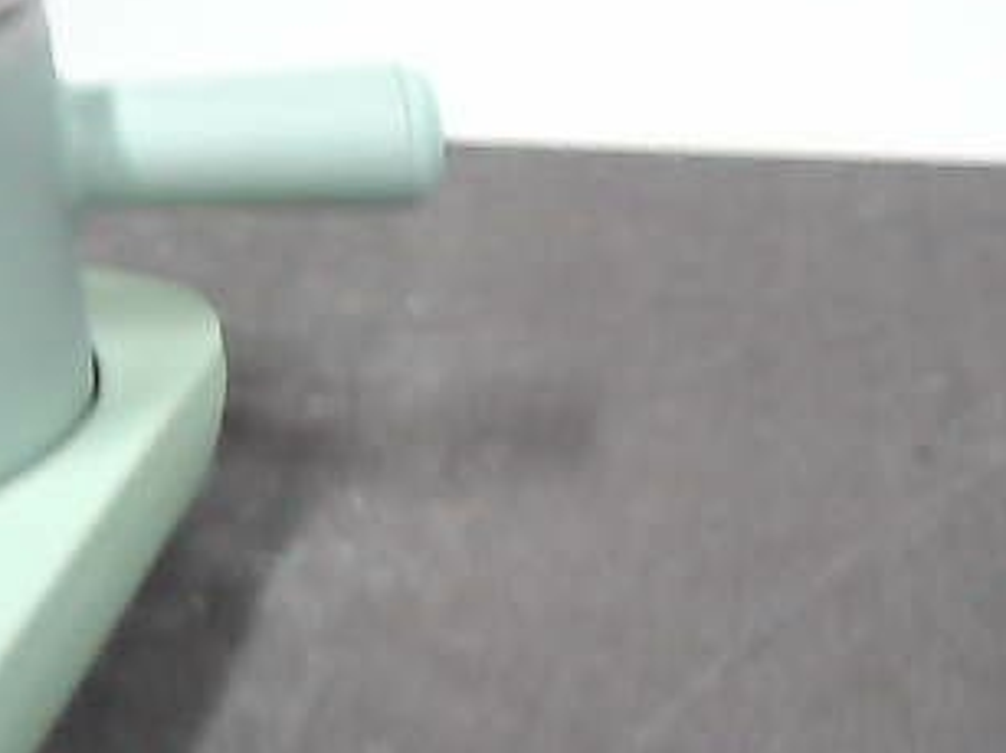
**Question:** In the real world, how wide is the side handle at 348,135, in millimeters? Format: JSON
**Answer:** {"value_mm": 27}

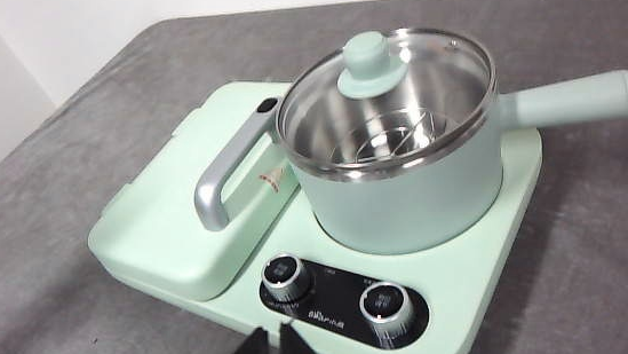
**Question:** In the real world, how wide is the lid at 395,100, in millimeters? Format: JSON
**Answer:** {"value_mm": 97}

